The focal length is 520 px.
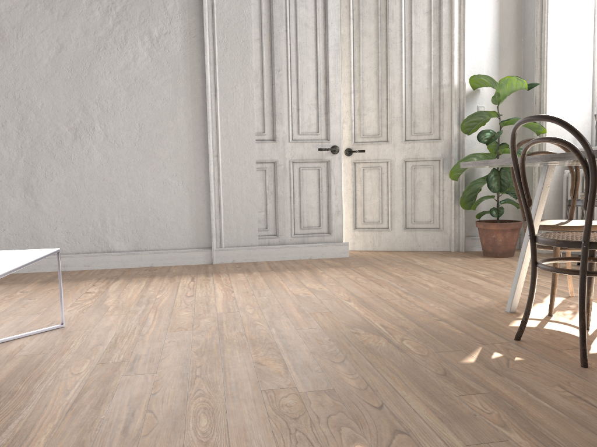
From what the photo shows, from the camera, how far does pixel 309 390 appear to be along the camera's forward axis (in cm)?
171

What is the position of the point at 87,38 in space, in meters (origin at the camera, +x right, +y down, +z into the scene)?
(-1.73, -1.56, 4.24)

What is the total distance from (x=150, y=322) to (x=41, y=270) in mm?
2174

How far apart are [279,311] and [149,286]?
48.5 inches

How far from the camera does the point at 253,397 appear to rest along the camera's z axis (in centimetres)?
166

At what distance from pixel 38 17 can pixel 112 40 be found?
58 centimetres

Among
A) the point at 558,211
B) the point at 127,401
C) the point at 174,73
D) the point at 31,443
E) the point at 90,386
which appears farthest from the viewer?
the point at 558,211

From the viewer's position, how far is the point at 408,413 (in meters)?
1.52

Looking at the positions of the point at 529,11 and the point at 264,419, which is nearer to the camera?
the point at 264,419

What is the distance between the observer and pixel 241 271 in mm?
4106

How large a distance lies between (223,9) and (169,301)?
267cm

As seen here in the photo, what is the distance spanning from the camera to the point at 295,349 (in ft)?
7.02

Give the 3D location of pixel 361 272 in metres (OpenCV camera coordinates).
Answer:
(0.48, 0.34, 3.93)

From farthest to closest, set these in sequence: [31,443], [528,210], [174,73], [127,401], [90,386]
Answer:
[174,73]
[528,210]
[90,386]
[127,401]
[31,443]

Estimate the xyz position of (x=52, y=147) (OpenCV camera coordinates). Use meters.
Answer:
(-2.03, -0.66, 4.26)

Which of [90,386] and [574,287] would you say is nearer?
[90,386]

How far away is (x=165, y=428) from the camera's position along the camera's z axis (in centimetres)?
146

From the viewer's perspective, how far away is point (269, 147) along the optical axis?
181 inches

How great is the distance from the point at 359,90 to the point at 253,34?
3.89 feet

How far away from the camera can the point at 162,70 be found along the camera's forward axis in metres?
4.37

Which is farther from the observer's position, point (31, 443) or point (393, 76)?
point (393, 76)

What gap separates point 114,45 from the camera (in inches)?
169

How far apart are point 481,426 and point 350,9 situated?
4.44m
